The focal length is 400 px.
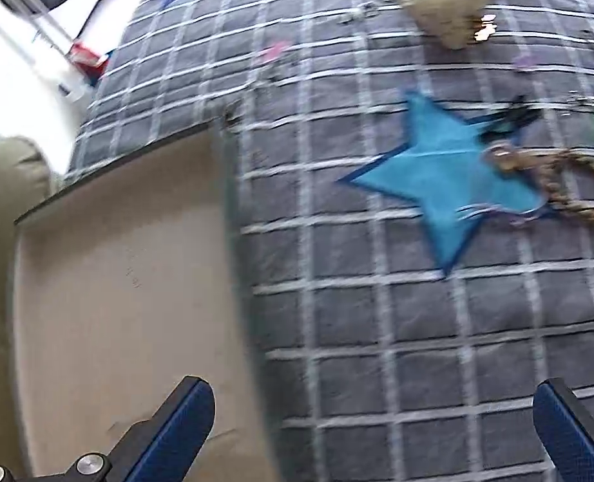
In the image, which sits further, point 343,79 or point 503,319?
point 343,79

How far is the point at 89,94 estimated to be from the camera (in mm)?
1203

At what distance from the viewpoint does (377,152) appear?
249 mm

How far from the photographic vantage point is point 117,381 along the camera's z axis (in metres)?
0.242

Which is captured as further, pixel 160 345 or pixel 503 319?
pixel 160 345

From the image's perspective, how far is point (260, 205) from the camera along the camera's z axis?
0.842ft

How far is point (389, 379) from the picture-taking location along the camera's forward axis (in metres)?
0.203

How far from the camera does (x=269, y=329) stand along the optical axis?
0.228 m

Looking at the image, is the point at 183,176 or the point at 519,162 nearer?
the point at 519,162

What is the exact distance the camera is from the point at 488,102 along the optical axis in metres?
0.241

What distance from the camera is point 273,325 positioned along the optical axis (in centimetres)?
22.8

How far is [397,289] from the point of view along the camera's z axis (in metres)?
0.217

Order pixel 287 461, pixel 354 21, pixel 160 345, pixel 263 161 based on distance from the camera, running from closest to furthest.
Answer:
pixel 287 461 < pixel 160 345 < pixel 263 161 < pixel 354 21

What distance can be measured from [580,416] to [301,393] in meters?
0.160

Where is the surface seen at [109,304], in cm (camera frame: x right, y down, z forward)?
(-13.6, 4.2, 26.1)

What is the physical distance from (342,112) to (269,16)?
5.64 inches

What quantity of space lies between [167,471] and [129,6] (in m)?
1.865

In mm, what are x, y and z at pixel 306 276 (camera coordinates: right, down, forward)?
(5, 21, 233)

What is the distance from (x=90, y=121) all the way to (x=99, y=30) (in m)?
1.508

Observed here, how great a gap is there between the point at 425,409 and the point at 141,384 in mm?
178

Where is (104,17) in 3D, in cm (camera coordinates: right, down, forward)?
(-92.4, -100.9, 145.0)

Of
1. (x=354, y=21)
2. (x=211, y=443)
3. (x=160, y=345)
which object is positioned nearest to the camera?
(x=211, y=443)

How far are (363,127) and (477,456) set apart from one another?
0.709ft
